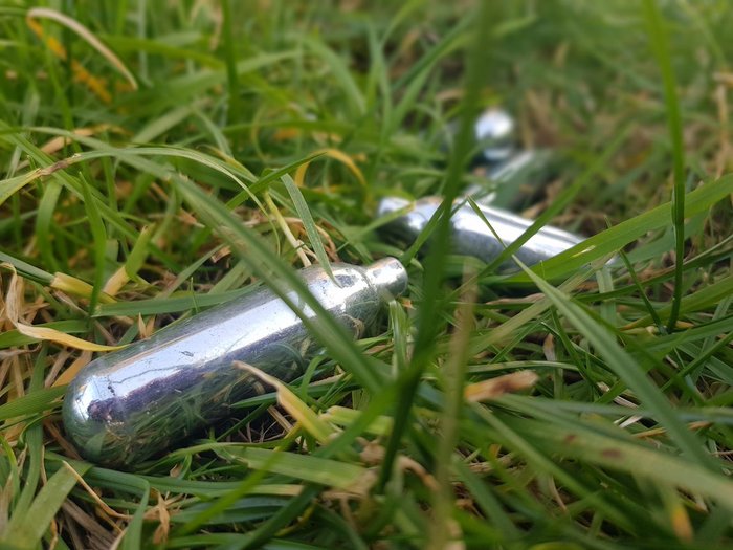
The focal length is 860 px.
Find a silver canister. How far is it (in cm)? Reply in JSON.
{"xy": [204, 368], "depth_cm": 13.8}
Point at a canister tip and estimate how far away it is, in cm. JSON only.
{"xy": [389, 276], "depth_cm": 15.7}
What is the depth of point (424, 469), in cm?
12.6
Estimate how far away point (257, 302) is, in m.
0.146
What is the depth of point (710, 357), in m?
0.146
